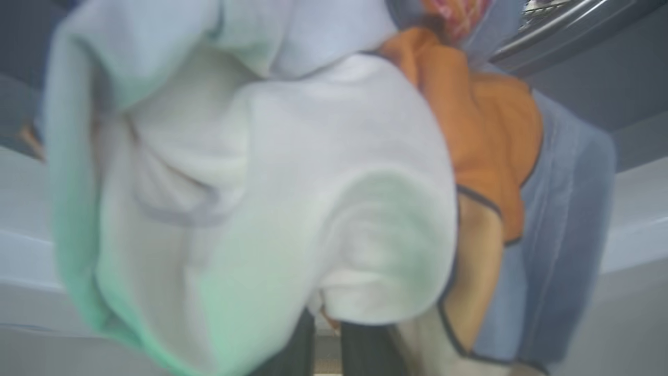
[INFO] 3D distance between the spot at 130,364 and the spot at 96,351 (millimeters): 49
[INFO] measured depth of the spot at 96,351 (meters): 0.31
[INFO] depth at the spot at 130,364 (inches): 12
